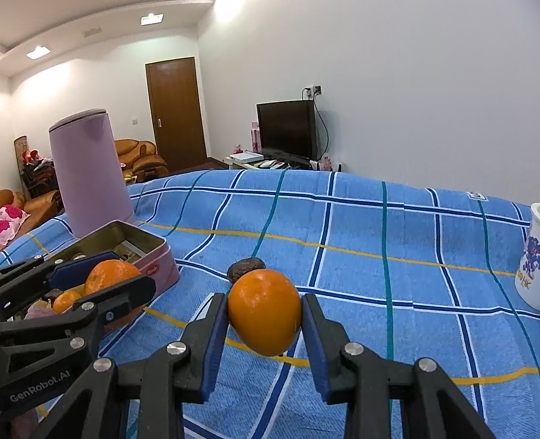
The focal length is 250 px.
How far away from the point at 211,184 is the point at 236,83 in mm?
2829

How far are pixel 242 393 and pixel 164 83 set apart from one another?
460.1 centimetres

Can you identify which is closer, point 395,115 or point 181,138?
point 395,115

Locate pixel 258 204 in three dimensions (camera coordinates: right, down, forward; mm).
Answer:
(-16, -22, 369)

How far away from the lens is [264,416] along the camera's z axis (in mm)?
124

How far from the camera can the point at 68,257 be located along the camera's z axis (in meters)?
0.259

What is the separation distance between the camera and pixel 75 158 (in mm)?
314

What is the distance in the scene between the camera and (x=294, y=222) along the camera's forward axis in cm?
34.0

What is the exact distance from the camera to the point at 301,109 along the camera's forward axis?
168.4cm

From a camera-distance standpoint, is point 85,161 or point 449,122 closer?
point 85,161

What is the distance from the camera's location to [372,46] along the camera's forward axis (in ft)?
3.733

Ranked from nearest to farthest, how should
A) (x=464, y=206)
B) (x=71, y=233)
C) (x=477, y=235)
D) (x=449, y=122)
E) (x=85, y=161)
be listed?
(x=477, y=235), (x=464, y=206), (x=85, y=161), (x=71, y=233), (x=449, y=122)

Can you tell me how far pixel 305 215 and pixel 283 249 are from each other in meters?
0.068

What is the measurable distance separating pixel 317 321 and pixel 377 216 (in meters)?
0.251

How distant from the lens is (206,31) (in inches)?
121.46

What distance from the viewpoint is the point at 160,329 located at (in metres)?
0.197

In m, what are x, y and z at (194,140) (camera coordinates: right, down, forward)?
(-1.339, -1.430, 4.200)

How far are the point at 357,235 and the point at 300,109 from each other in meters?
1.620

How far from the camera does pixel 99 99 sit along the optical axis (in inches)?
122.56

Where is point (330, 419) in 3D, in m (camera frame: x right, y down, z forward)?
(0.040, 0.124, 0.117)

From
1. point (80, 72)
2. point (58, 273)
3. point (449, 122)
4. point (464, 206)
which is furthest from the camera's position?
point (80, 72)

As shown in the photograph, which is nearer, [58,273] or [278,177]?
[58,273]

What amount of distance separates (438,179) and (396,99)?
0.494m
